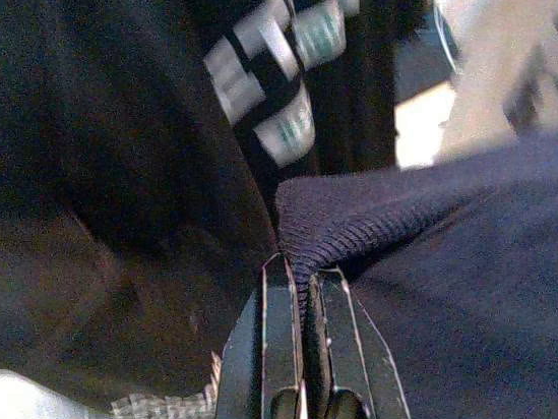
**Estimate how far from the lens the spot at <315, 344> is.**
The spot at <315, 344> sits about 8.1 centimetres away.

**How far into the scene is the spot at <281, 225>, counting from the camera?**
Looks like 11.2 centimetres.

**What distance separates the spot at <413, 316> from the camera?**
Close to 10.4 centimetres.

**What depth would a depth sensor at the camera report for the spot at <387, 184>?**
Approximately 11.6 centimetres.

